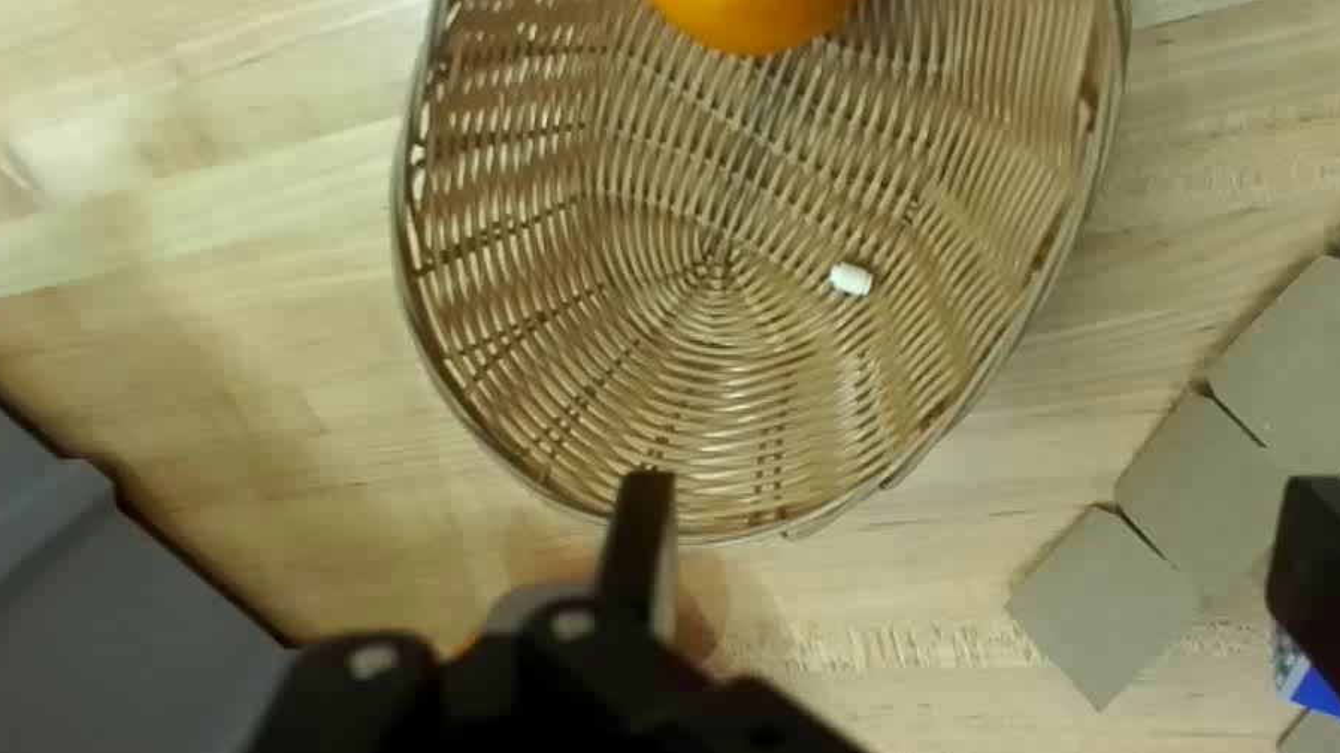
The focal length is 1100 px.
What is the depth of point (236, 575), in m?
0.479
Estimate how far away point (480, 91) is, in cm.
28.8
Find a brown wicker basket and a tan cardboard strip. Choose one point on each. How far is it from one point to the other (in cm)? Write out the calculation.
Brown wicker basket: at (644, 178), depth ≈ 32.2 cm
Tan cardboard strip: at (1103, 604), depth ≈ 34.5 cm
Gap across the image ≈ 19.2 cm
Depth gap = 34.5 - 32.2 = 2.3 cm
Straight-line distance = sqrt(gap across the image^2 + depth gap^2) = sqrt(19.2^2 + 2.3^2) = 19.3 cm
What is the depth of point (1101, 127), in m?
0.232
